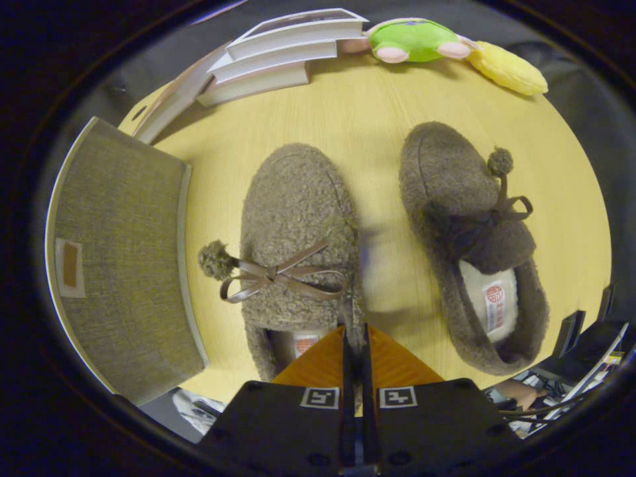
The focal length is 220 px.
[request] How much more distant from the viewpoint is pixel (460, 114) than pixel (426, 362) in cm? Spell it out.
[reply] four centimetres
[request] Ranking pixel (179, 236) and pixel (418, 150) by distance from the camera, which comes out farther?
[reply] pixel (179, 236)
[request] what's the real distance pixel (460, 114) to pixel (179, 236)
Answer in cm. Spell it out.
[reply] thirty-seven centimetres
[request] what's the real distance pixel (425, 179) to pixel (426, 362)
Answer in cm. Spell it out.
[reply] eighteen centimetres
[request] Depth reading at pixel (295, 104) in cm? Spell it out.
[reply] twenty-two centimetres
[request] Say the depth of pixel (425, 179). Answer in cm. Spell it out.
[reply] thirteen centimetres
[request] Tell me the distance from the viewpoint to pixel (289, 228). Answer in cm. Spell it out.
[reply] fourteen centimetres
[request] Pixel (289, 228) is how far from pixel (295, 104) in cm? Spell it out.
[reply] nineteen centimetres
